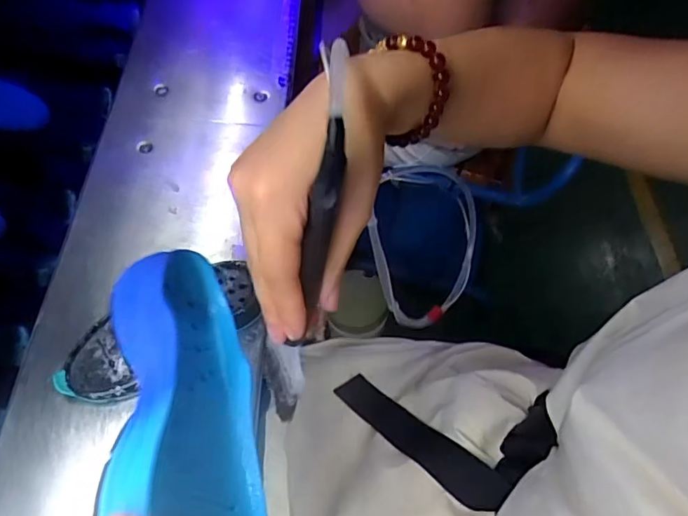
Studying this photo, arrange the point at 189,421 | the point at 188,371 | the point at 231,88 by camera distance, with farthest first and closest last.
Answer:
the point at 231,88, the point at 188,371, the point at 189,421

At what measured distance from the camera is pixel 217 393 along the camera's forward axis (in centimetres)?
29.6

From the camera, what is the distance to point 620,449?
0.21 m

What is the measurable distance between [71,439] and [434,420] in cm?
33.3

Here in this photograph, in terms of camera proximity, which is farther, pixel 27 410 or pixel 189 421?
pixel 27 410

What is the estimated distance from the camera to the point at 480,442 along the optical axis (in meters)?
0.38

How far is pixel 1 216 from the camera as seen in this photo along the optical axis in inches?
24.44

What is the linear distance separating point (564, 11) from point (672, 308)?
0.59 metres

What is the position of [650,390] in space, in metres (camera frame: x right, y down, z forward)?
(0.117, 0.051, 0.206)

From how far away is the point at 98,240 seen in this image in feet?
1.82

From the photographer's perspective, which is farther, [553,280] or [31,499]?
[553,280]

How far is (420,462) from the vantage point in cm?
37.3

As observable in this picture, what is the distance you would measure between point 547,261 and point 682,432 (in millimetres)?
1504

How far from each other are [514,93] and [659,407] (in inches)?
7.61

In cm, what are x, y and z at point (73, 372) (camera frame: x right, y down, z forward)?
(-25.4, 10.8, 47.1)

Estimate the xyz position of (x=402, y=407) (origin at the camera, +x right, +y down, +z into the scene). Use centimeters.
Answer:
(5.0, 12.8, 44.5)

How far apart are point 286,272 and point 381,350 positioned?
0.34 meters

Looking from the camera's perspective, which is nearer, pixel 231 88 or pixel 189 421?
pixel 189 421

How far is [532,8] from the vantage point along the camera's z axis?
0.66 metres

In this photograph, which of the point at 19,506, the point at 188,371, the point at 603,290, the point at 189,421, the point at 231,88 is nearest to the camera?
the point at 189,421

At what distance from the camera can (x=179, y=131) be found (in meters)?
0.67

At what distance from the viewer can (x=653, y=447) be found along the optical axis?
0.20m

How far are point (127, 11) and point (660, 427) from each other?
3.093 ft
